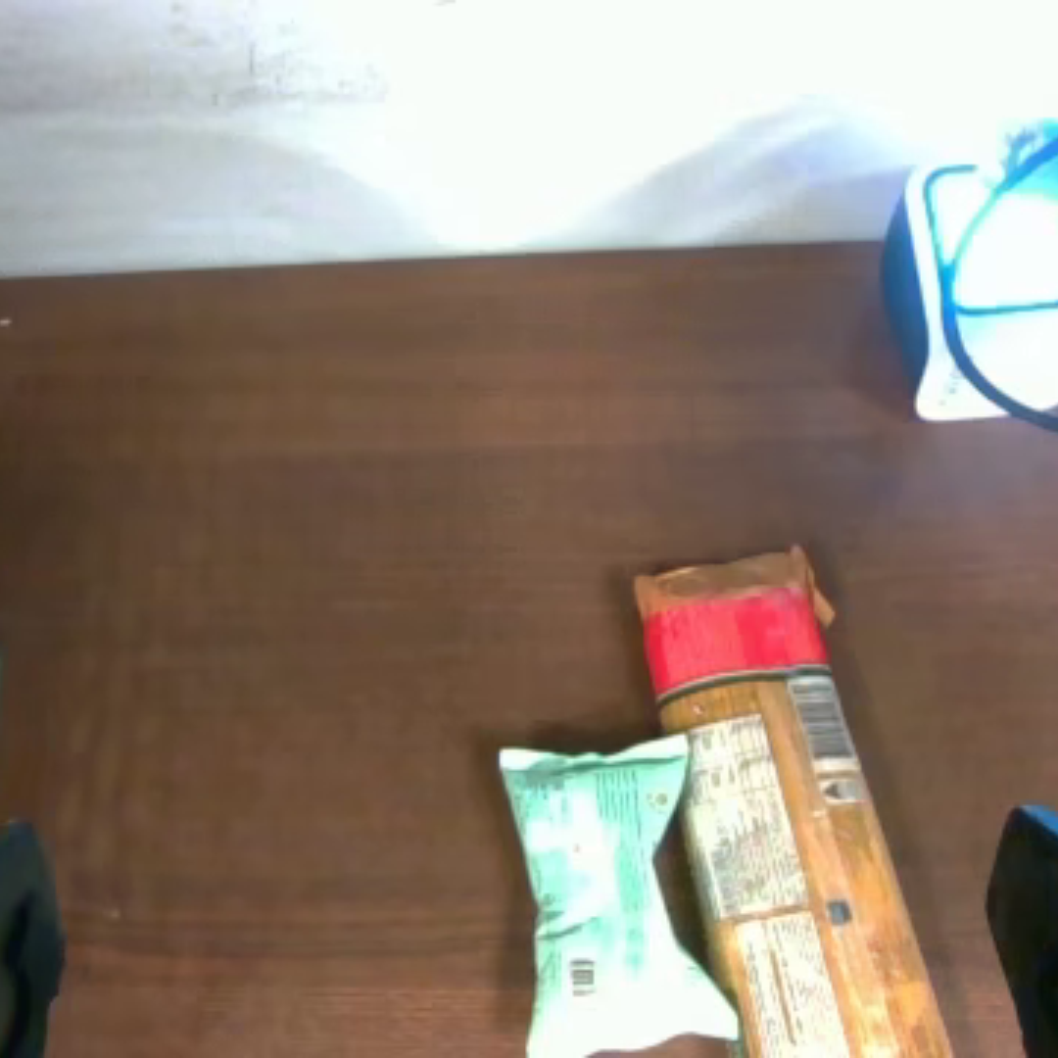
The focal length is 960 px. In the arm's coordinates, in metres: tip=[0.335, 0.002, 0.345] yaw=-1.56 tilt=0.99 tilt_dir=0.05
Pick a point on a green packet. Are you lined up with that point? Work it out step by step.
Green packet: at (627, 994)
Going straight down, the gripper lands at: (572, 1035)
Offset right in the picture ≈ 0.022 m
Offset up in the picture ≈ 0.014 m
Picture right, in the arm's axes = (cos(yaw), sin(yaw)) = (cos(-1.56), sin(-1.56)) = (0.011, -1.000)
Picture up, in the arm's axes = (-sin(yaw), cos(yaw)) = (1.000, 0.011)
Move = offset right × picture right + offset up × picture up = 0.022 × (0.011, -1.000) + 0.014 × (1.000, 0.011) = (0.014, -0.022) m
Goal = tip + move = (0.335, 0.002) + (0.014, -0.022) = (0.349, -0.020) m
Length of the move = √(0.014² + (-0.022)²) = 0.026 m
Lined up (within 0.02 m)? 0.026 ≥ 0.02, so no
